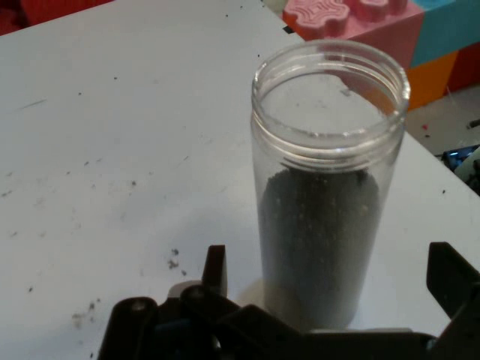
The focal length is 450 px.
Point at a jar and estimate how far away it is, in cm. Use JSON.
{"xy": [327, 187], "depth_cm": 18.6}
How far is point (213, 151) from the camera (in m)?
0.421
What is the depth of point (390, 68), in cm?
18.9
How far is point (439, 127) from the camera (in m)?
1.228
